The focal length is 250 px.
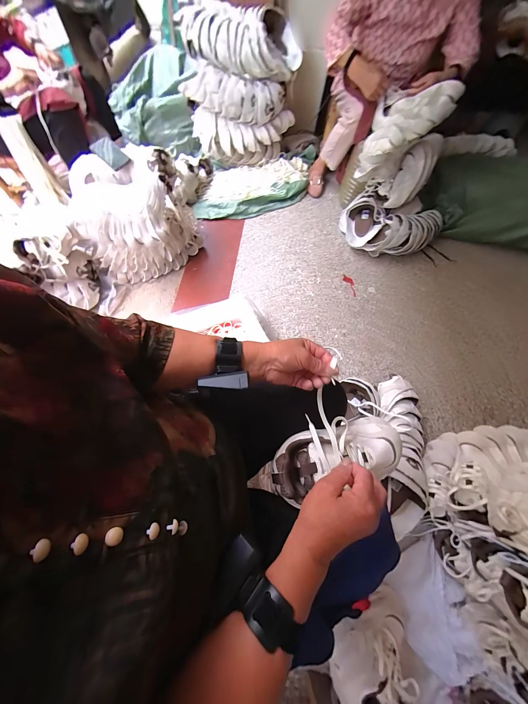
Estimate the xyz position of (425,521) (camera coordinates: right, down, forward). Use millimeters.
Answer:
(470, 495, 727)

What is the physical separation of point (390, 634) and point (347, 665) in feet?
0.387

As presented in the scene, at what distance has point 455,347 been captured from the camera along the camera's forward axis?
40.83 inches

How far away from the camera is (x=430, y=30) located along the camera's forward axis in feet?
2.987

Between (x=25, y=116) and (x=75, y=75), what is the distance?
30.6cm

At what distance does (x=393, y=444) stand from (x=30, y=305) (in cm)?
49.8

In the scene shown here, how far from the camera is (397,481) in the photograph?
0.690 m

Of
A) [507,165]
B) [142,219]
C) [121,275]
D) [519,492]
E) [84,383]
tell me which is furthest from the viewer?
[507,165]

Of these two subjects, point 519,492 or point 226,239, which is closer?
point 519,492

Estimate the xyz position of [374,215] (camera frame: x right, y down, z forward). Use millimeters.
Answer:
(506, -627, 1146)

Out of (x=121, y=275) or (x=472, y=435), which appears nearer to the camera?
(x=472, y=435)

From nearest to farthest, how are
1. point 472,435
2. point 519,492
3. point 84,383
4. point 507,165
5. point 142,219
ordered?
point 84,383, point 519,492, point 472,435, point 142,219, point 507,165

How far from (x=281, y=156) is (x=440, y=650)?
191.2cm

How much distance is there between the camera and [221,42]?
1012 millimetres

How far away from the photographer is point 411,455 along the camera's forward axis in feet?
2.335

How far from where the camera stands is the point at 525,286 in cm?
113.5

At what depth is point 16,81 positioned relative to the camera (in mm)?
969

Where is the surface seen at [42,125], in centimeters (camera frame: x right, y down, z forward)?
(-94.1, -96.1, 106.0)

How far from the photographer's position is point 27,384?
16.5cm

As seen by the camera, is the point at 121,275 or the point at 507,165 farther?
the point at 507,165

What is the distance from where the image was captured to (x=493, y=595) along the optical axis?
1.808ft

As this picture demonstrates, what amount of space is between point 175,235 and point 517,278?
5.025ft
